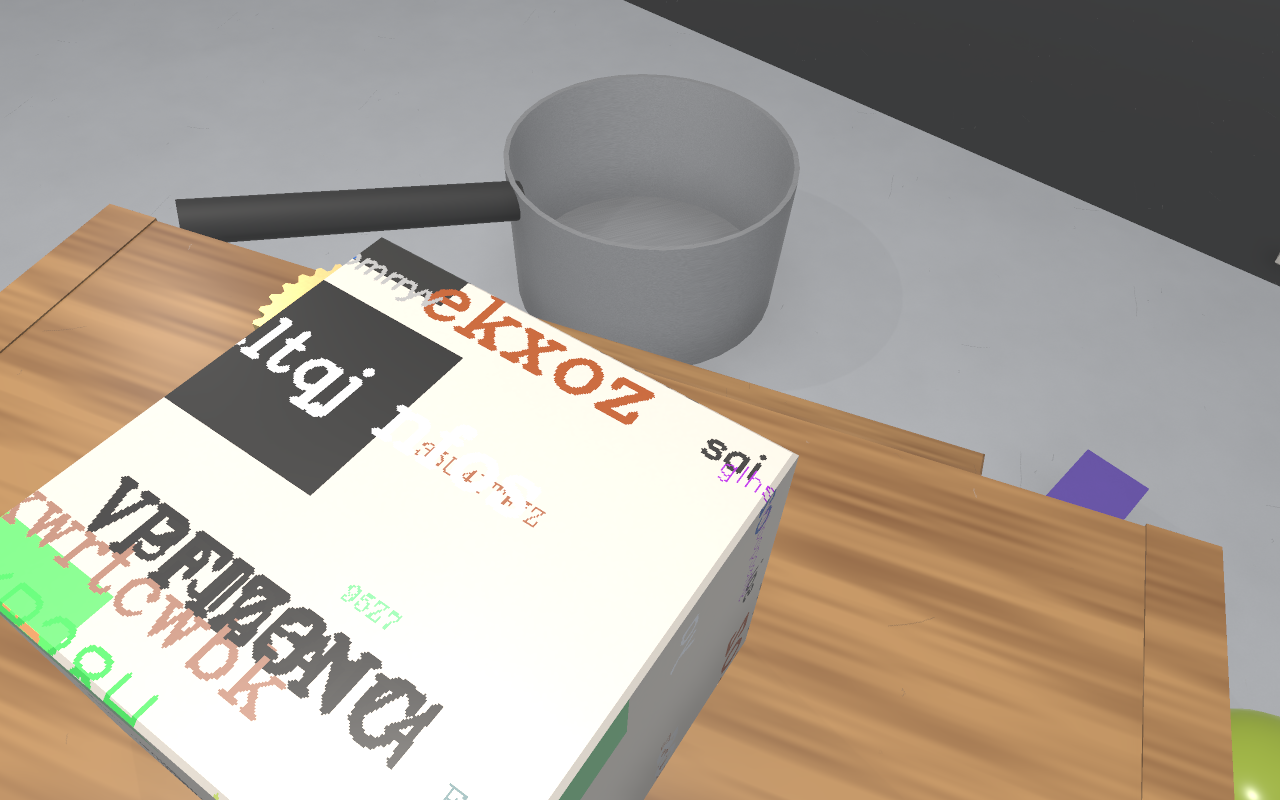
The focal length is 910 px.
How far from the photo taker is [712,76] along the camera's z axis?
2.491 feet

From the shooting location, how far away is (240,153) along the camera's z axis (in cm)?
66.5

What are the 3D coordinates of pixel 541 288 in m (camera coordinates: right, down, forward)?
(-0.057, -0.065, 0.530)

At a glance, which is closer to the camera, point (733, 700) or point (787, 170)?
point (733, 700)

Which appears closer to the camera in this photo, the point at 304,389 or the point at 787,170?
the point at 304,389

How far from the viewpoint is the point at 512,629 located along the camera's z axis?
11.3 centimetres

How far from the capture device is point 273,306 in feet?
0.660

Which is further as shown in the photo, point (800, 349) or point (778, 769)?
point (800, 349)

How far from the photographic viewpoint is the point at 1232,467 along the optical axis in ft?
1.687

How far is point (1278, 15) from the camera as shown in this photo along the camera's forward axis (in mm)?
2201

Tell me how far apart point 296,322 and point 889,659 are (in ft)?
0.414

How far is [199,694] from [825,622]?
11.8 cm

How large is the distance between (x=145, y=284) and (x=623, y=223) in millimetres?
414

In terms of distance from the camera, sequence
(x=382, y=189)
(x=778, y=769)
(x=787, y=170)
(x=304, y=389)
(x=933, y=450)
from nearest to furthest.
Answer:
(x=304, y=389), (x=778, y=769), (x=933, y=450), (x=382, y=189), (x=787, y=170)

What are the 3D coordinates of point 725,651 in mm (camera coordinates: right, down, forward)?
(15, 45, 162)

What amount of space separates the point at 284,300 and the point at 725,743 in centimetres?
13.2

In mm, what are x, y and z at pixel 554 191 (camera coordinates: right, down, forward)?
(-57, -139, 607)

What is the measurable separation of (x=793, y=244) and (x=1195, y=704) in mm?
478

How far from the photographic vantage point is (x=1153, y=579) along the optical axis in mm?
192

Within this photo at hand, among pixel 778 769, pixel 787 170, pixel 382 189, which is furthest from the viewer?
pixel 787 170

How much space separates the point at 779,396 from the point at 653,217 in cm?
27.4

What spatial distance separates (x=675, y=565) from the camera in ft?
0.392

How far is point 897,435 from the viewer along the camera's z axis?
14.96 inches
